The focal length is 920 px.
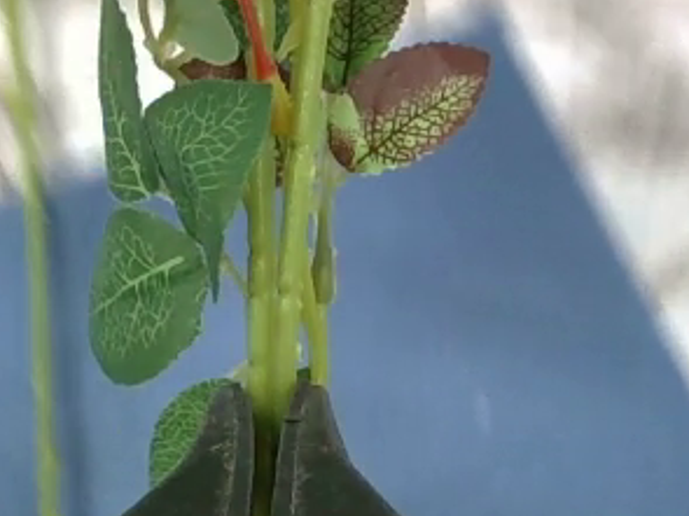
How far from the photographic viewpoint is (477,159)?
0.320 meters

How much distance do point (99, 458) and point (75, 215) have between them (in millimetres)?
82

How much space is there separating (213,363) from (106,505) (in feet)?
0.185

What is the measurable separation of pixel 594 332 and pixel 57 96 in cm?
20.2

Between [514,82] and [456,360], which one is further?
[514,82]

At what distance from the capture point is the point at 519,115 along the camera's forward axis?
0.324 meters

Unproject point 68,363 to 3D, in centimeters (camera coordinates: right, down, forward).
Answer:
(-9.1, 3.5, 29.7)

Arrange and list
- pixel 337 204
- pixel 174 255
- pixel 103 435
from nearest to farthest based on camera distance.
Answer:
pixel 174 255 < pixel 103 435 < pixel 337 204

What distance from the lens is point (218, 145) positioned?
128 mm

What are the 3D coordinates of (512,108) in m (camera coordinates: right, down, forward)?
(0.059, -0.052, 0.325)

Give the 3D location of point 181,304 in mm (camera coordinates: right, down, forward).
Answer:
(-25, 7, 142)

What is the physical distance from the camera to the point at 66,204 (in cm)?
31.1

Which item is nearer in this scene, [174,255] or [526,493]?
[174,255]

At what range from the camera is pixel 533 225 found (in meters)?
0.315

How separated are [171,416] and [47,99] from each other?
20.4 centimetres

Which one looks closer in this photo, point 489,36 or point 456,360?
point 456,360

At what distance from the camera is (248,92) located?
0.419ft

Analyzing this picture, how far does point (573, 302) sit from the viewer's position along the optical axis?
30.9 centimetres

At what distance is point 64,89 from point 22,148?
0.026 m

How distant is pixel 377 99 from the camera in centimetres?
14.4

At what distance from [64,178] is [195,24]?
191mm

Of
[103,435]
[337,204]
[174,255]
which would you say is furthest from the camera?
[337,204]

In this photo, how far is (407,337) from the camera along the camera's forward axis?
304 mm
